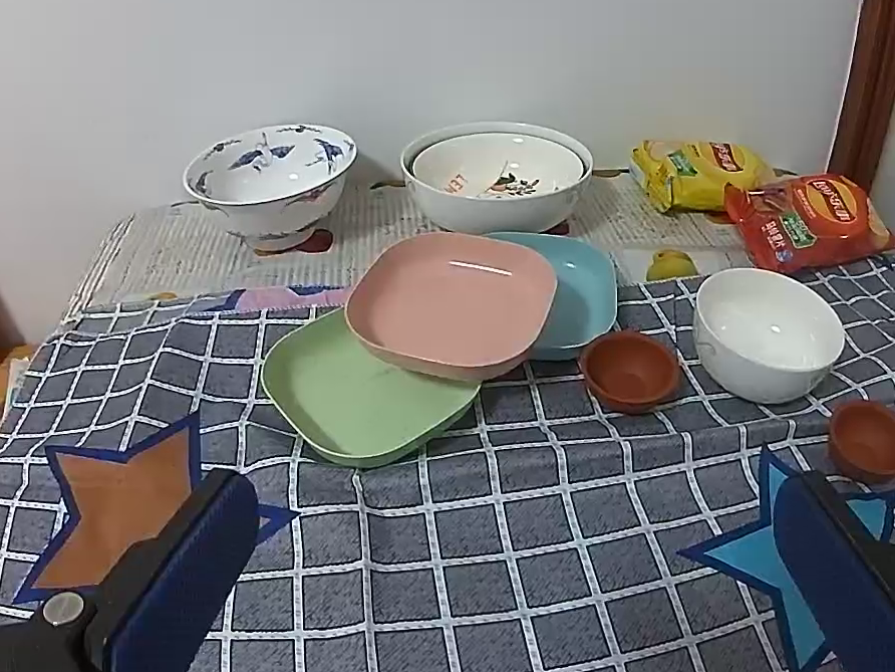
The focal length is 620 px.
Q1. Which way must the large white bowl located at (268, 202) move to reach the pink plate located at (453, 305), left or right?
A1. right

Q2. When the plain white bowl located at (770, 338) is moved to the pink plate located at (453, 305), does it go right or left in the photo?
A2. left

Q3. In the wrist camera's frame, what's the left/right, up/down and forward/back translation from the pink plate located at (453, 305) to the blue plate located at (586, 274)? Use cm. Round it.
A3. right 11 / up 3 / forward 7

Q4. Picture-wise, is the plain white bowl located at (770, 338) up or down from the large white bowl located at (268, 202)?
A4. down

